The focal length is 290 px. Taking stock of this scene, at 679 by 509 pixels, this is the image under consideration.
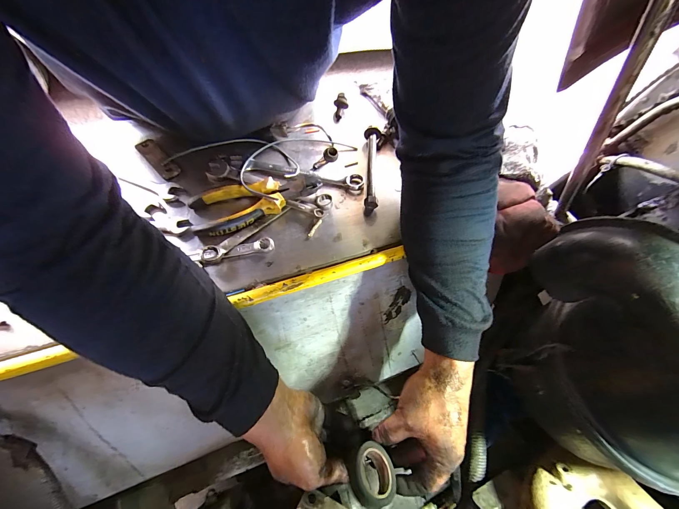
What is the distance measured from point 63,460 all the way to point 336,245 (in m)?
0.391

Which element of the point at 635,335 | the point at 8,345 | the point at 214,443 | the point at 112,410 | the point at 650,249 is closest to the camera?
the point at 650,249

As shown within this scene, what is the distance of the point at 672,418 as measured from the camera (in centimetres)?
24.4

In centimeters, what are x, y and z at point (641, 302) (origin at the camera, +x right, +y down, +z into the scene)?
(23.9, 3.8, 23.1)

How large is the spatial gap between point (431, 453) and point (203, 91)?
41.6cm

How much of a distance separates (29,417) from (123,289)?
0.236 m

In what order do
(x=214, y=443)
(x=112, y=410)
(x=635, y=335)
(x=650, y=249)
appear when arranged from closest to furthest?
1. (x=650, y=249)
2. (x=635, y=335)
3. (x=112, y=410)
4. (x=214, y=443)

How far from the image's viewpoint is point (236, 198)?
1.218ft

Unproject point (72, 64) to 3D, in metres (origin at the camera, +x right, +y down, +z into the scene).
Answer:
(-0.173, -0.123, 0.189)

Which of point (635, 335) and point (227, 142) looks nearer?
point (635, 335)

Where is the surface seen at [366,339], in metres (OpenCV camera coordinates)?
(0.039, 0.123, 0.423)

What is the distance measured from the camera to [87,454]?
0.337 metres

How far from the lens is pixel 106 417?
329mm

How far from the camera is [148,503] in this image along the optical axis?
0.455 m

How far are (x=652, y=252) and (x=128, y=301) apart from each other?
392 millimetres

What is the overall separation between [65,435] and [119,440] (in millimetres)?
51

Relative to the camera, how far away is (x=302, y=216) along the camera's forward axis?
0.369 m

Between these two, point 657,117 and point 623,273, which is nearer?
point 623,273

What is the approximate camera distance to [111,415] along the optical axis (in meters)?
0.329

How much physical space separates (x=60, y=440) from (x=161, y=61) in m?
0.399

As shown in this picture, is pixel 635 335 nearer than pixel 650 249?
No

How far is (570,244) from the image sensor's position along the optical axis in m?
0.280

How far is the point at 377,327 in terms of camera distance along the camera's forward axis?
0.420 metres
